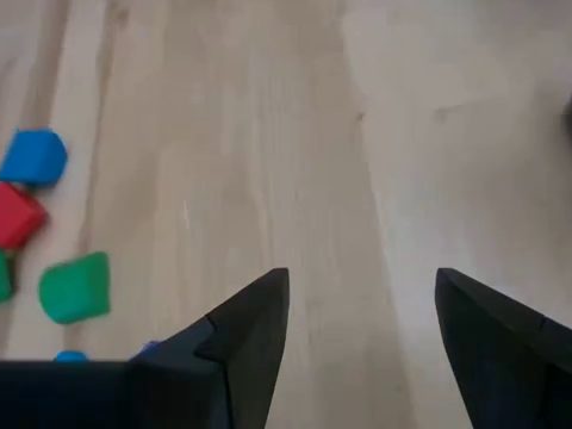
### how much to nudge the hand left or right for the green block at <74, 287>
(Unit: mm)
The left-right offset of the green block at <74, 287> with respect to the end effector is 157 mm left.

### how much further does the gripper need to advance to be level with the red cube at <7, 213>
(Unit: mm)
In the gripper's forward direction, the gap from the tips to the red cube at <7, 213> measures 135 mm.

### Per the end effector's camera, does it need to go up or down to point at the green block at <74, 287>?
For the jaws to point directly at the green block at <74, 287>, the camera frame direction is down.

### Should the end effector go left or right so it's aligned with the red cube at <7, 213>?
To line up with the red cube at <7, 213>, the gripper must shift left.

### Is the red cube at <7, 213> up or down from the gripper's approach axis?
In the gripper's own frame, pointing straight at the red cube at <7, 213> requires the gripper to move down.

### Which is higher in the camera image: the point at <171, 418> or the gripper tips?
In the camera image, the gripper tips appear higher than the point at <171, 418>.

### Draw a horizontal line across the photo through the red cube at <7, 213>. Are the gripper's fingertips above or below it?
In the photo, the gripper's fingertips are below the red cube at <7, 213>.

